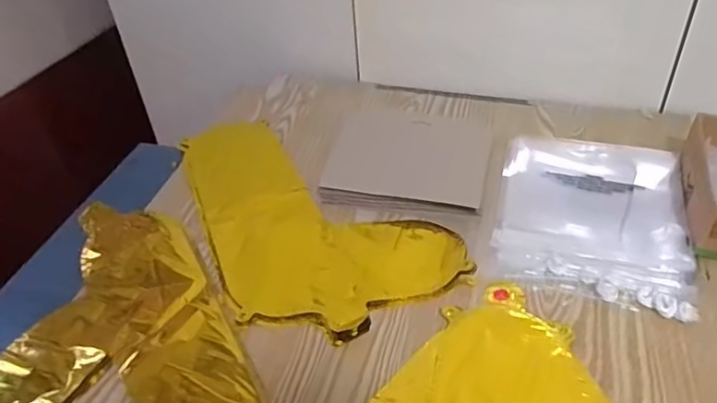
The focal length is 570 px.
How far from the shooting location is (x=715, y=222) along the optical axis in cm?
56.9

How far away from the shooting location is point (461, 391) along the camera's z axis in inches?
19.54

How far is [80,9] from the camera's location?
3.993ft

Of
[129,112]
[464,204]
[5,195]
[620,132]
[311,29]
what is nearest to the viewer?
[464,204]

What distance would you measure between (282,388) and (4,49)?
3.131 ft

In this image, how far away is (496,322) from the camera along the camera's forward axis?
54.6cm

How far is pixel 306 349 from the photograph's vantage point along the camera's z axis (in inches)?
21.38

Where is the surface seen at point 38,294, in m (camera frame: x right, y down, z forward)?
(-0.346, 0.100, 0.640)

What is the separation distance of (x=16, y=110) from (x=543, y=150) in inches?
34.18

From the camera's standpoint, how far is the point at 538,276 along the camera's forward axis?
1.922ft

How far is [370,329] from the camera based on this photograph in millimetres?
551

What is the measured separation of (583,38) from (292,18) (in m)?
0.837

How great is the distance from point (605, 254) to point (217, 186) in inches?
18.16

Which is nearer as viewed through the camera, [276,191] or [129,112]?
[276,191]

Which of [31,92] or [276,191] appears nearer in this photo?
[276,191]

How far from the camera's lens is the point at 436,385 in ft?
1.645

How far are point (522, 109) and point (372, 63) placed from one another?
248 mm

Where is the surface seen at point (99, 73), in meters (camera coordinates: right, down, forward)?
(-0.475, -0.236, 1.066)

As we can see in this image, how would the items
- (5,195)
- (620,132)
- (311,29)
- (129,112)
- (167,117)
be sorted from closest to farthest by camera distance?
(620,132), (5,195), (129,112), (167,117), (311,29)

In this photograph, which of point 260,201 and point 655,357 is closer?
point 655,357

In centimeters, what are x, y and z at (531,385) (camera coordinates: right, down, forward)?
(15.2, 16.1, 49.9)

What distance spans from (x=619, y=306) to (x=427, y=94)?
438mm

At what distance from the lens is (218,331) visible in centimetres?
55.8
